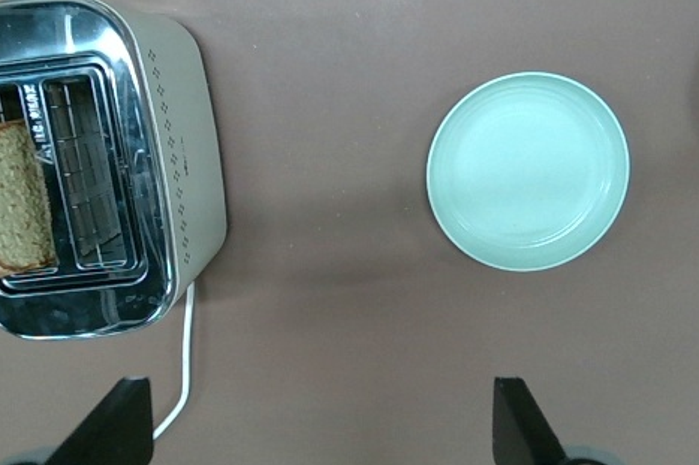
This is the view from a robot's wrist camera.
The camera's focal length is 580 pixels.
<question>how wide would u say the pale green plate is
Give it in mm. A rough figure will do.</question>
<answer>198</answer>
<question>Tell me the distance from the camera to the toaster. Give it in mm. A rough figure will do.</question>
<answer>399</answer>
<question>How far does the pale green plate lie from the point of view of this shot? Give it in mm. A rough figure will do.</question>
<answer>585</answer>
